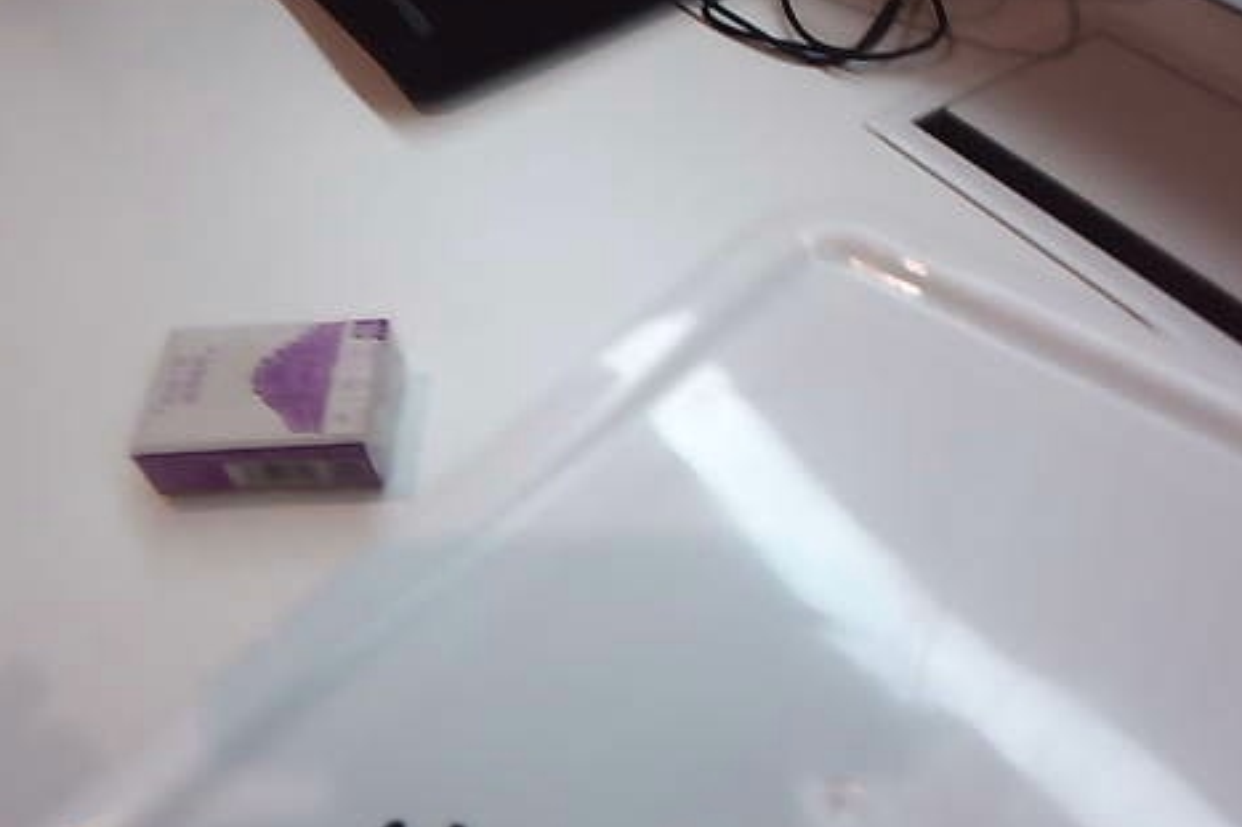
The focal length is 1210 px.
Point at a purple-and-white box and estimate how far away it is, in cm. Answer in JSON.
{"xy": [256, 408], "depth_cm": 36.9}
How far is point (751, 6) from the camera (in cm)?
53.2
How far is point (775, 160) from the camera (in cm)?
46.0
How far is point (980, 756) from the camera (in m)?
0.296
